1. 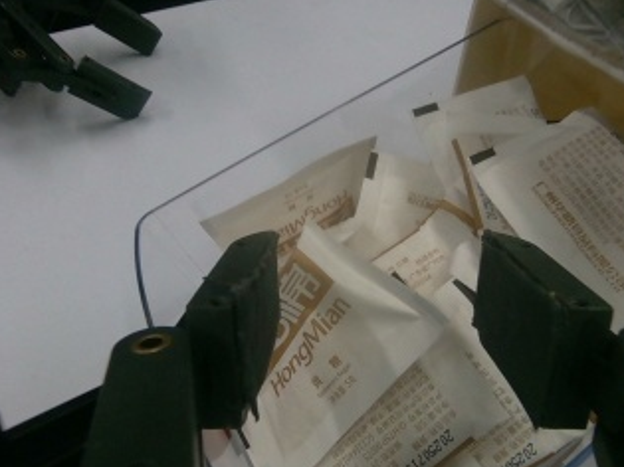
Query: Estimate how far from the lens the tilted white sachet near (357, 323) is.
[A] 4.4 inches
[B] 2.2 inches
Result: [A] 4.4 inches
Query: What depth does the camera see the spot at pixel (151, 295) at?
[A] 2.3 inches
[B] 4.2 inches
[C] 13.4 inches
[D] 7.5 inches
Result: [D] 7.5 inches
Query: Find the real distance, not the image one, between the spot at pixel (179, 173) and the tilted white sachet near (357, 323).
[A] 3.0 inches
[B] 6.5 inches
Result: [B] 6.5 inches
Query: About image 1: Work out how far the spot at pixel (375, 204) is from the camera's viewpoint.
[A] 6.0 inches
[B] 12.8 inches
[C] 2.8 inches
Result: [A] 6.0 inches
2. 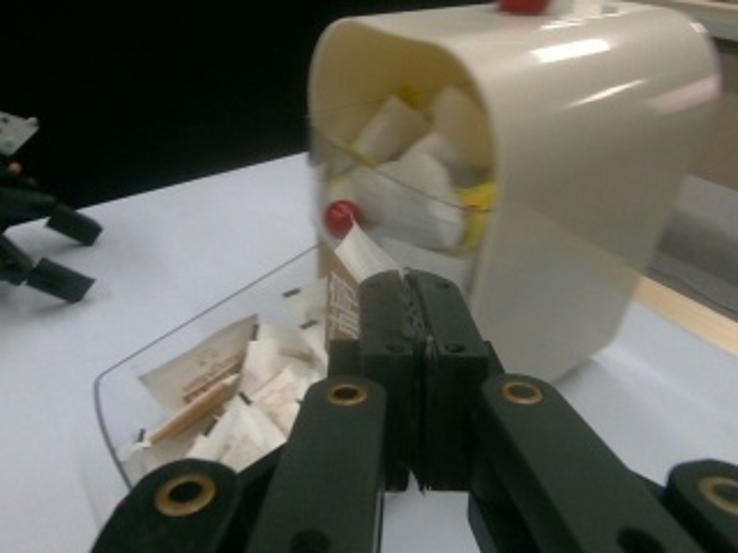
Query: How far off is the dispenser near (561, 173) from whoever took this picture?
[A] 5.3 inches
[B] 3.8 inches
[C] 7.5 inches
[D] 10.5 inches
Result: [C] 7.5 inches
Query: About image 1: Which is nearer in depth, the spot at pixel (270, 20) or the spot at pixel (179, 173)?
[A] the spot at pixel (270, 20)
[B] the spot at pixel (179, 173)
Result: [B] the spot at pixel (179, 173)
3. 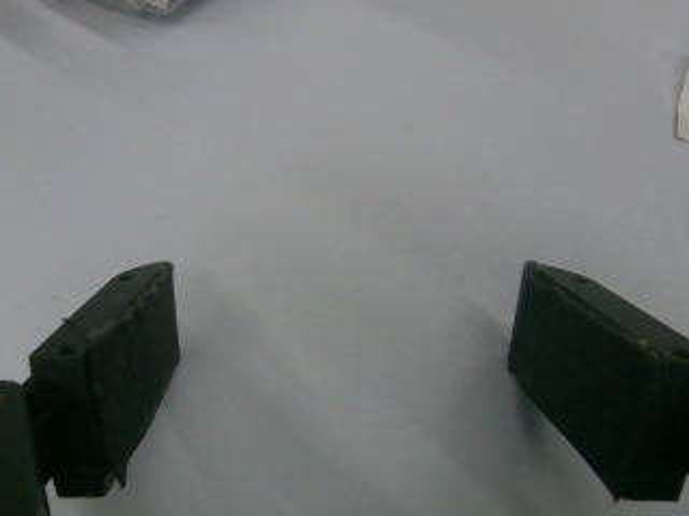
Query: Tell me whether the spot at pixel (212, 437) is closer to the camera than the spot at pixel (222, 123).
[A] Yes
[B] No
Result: [A] Yes
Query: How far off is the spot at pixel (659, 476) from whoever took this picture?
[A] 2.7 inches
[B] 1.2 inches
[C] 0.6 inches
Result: [A] 2.7 inches
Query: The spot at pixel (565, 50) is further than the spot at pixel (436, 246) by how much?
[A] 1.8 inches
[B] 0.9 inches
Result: [A] 1.8 inches
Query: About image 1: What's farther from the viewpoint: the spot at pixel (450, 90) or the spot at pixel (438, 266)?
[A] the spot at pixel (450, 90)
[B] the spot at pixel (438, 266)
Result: [A] the spot at pixel (450, 90)
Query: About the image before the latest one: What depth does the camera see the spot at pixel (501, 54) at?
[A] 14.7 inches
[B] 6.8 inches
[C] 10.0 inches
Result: [B] 6.8 inches
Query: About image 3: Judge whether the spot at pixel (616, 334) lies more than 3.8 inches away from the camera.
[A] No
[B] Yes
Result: [A] No
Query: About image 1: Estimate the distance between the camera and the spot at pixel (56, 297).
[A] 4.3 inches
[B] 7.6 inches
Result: [B] 7.6 inches
